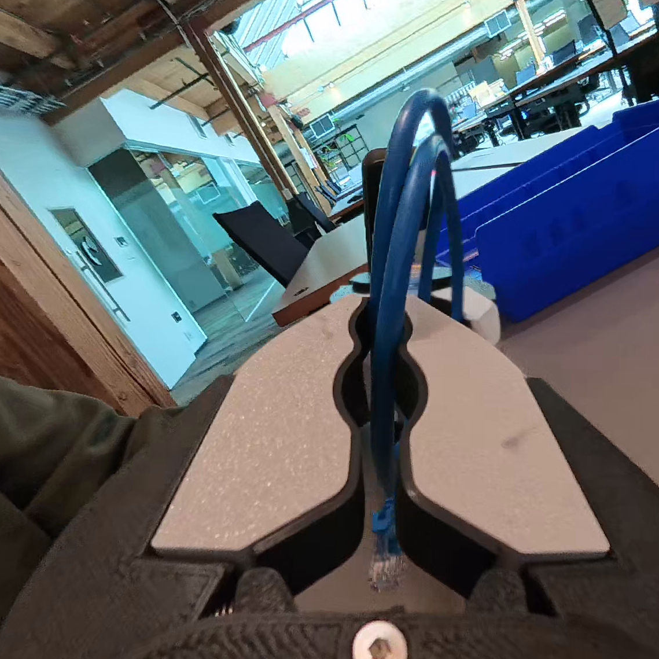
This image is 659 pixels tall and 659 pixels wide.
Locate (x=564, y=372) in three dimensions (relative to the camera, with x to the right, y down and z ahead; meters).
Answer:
(0.174, 0.031, 0.321)

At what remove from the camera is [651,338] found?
11.82 inches

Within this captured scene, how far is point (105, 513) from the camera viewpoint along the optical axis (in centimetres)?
7.3

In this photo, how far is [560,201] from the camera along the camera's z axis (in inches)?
15.05

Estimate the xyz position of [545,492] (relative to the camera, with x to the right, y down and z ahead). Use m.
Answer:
(0.034, 0.025, 0.069)

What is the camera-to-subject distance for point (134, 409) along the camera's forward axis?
3.150 ft

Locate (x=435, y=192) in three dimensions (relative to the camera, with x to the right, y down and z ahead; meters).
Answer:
(0.035, -0.044, 0.145)

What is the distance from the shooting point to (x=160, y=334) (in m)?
5.152

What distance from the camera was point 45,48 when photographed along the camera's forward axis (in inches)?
180.35

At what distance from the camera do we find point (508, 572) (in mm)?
59

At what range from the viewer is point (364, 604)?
0.246 m

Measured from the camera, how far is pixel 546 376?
330 mm

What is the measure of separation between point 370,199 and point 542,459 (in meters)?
0.256
